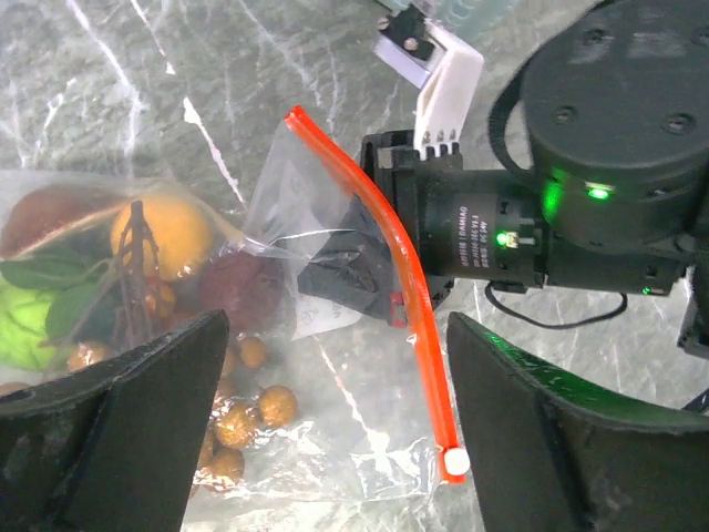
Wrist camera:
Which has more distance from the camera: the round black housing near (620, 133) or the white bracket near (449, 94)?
The white bracket.
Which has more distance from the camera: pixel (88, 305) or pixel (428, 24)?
Pixel (88, 305).
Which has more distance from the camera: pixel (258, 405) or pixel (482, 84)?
Pixel (482, 84).
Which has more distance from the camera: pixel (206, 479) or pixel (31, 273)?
Pixel (206, 479).
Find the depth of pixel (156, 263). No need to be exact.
11 inches.
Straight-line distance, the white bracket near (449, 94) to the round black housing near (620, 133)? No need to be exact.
4 inches.
